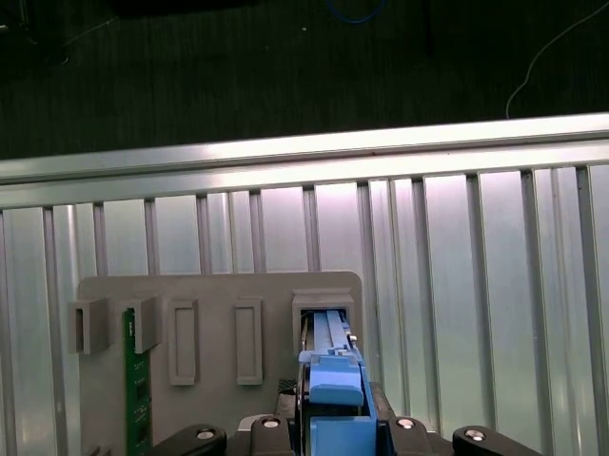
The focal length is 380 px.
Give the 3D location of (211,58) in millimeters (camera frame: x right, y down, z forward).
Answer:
(-259, -486, 1041)

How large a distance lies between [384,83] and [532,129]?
837 mm

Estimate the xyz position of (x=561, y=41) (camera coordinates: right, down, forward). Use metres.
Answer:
(0.714, -0.532, 1.033)

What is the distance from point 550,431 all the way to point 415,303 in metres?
0.136

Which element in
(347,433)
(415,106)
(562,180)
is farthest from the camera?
(415,106)

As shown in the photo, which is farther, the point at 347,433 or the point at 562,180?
the point at 562,180

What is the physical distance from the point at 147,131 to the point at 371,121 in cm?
61.9

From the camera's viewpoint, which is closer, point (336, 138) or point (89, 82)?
point (336, 138)

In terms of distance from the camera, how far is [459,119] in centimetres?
102.6

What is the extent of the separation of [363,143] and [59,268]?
0.244 metres

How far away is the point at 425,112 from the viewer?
102.7 centimetres

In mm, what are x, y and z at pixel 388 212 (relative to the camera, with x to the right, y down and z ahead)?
(61, -15, 275)

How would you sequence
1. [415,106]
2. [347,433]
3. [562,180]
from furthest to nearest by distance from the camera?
[415,106] → [562,180] → [347,433]

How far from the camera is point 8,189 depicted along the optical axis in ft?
0.919

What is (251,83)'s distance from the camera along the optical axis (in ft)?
3.404

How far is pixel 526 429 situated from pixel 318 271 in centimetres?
19.1

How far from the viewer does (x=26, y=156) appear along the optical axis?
1.061 m

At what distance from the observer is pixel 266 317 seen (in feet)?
0.873

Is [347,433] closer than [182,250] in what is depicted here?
Yes

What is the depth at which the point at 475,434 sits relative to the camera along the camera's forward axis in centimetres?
10.1

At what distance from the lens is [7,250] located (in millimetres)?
280

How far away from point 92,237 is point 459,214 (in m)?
0.271

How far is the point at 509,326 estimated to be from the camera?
272 millimetres
